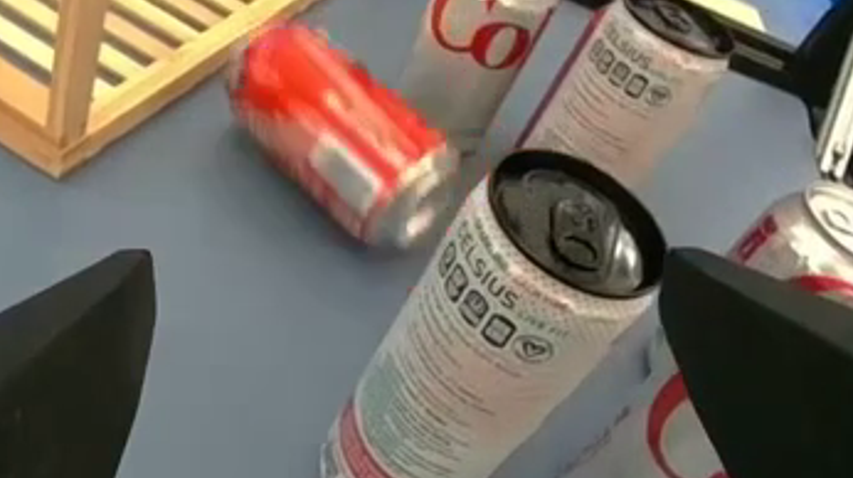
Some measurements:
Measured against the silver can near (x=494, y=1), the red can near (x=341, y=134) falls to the left in the image.
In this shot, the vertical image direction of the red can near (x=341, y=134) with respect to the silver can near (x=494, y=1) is down.
